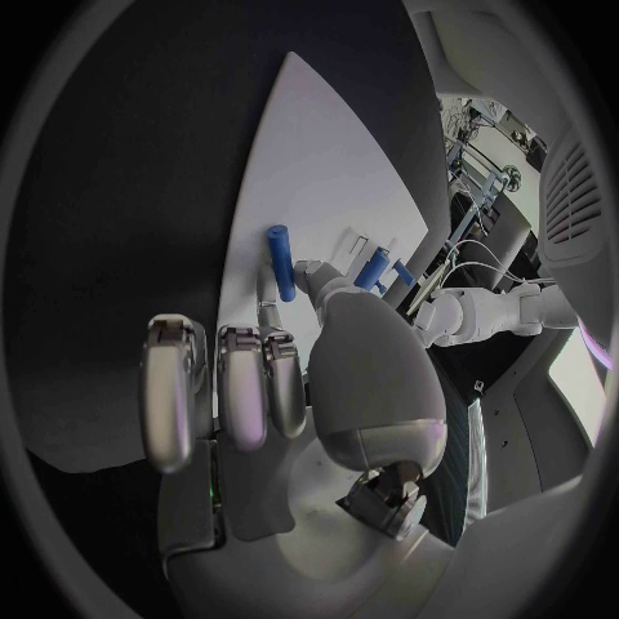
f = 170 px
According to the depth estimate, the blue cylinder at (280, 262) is 0.119 m from the camera.
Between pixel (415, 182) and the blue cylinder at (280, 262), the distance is 0.212 m.
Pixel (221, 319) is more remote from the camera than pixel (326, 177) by 0.023 m.
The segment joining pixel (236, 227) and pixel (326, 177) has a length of 0.070 m.
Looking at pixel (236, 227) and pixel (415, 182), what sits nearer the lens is pixel (236, 227).
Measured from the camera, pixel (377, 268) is 0.192 m away.
